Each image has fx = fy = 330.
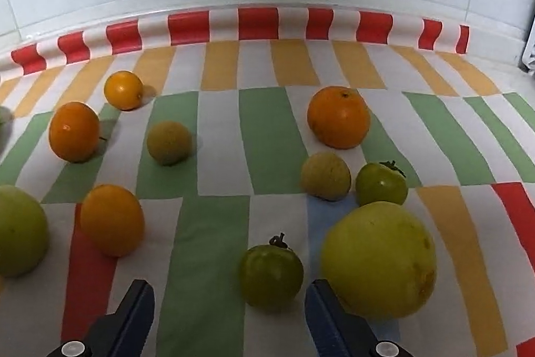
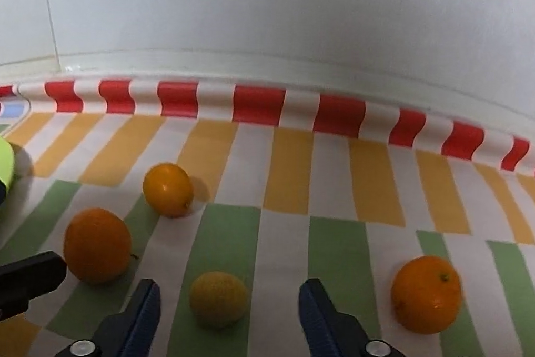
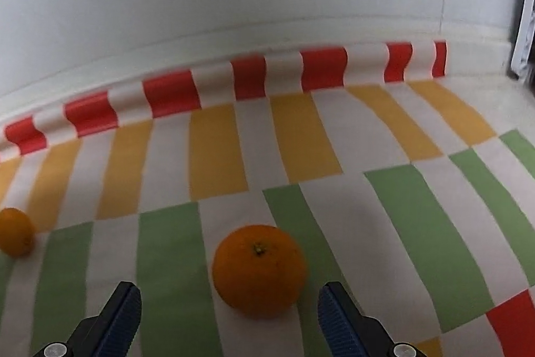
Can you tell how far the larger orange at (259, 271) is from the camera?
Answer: The camera is separated from the larger orange at (259, 271) by 12.6 cm.
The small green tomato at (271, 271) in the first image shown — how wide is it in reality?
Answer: Width-wise, the small green tomato at (271, 271) in the first image shown comes in at 2.7 cm.
